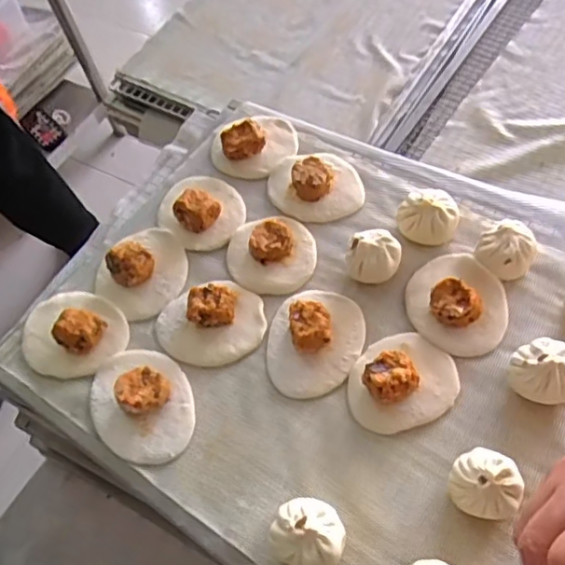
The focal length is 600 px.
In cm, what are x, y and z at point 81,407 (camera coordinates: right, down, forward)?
(-17.8, 11.3, 54.2)

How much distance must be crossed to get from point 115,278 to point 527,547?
44.7 centimetres

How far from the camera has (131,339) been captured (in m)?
0.582

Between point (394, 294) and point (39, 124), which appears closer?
point (394, 294)

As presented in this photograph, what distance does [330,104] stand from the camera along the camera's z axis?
81.1 cm

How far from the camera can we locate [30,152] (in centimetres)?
138.5

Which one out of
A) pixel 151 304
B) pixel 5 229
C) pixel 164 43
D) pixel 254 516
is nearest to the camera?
pixel 254 516

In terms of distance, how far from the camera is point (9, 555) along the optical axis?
615mm

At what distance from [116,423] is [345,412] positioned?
199mm

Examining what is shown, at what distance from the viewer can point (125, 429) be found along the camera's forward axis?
0.522m

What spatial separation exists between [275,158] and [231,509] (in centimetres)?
37.3

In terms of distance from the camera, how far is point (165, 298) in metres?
0.593

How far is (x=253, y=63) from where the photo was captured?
0.876 m

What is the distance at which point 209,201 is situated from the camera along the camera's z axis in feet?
2.011

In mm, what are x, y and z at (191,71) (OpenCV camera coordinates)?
(-129, -303, 886)

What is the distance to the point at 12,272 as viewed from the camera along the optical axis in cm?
183.6

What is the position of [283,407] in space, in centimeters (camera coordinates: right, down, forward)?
(0.2, 11.0, 52.0)

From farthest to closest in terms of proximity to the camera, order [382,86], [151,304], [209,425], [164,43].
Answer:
[164,43]
[382,86]
[151,304]
[209,425]

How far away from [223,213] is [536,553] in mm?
451

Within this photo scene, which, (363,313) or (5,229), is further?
(5,229)

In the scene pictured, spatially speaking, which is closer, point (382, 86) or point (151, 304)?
point (151, 304)

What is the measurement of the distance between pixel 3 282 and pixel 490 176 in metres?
1.565

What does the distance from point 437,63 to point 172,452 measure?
633 mm
